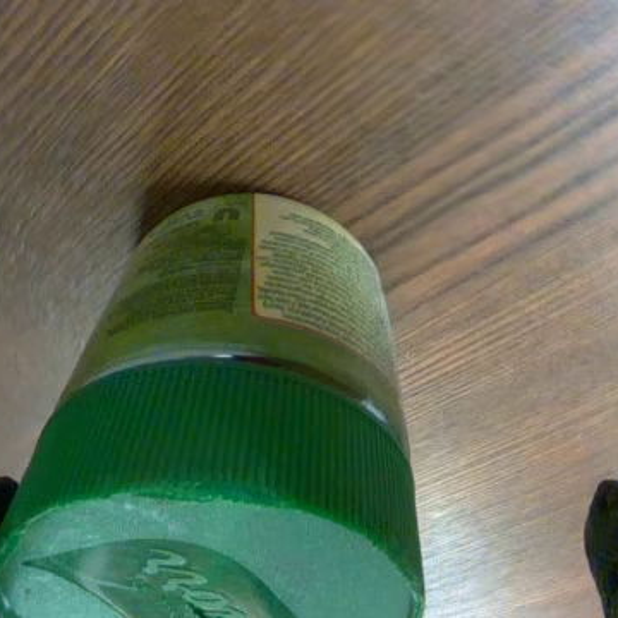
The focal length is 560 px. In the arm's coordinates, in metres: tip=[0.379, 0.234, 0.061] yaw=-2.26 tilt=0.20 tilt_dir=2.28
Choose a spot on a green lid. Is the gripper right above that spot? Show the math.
Green lid: at (215, 503)
Spot straight below the gripper: (310, 290)
Offset right in the picture ≈ -0.010 m
Offset up in the picture ≈ 0.023 m (measured in the arm's xy plane; from this camera angle, the point appears below the landing spot)
Picture right, in the arm's axes = (cos(yaw), sin(yaw)) = (cos(-2.26), sin(-2.26)) = (-0.636, -0.772)
Picture up, in the arm's axes = (-sin(yaw), cos(yaw)) = (0.772, -0.636)
Move = offset right × picture right + offset up × picture up = -0.010 × (-0.636, -0.772) + 0.023 × (0.772, -0.636) = (0.024, -0.007) m
Target = tip + move = (0.379, 0.234) + (0.024, -0.007) = (0.403, 0.227) m
Length of the move = √(0.024² + (-0.007)²) = 0.025 m
Lined up (within 0.02 m)? 0.025 ≥ 0.02, so no
